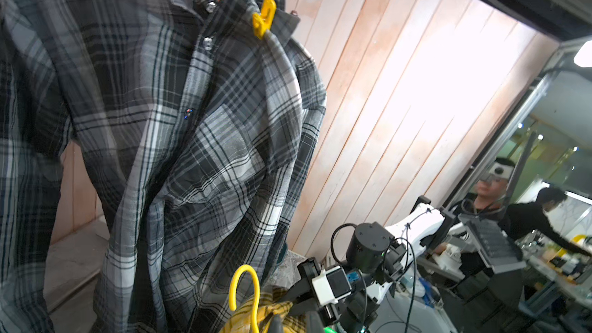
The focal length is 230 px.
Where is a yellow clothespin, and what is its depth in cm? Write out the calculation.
Position in the image: (262, 20)
Opposite edges: (254, 31), (275, 2)
Size in the image = √((275 - 254)² + (31 - 2)²) = 36 px
True size ≈ 3.8 cm
Depth = focal length · true size / size in the image = 230 · 3.8 / 36 = 24.3 cm
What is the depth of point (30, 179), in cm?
31.5
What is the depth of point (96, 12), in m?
0.257
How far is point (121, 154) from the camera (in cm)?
30.8
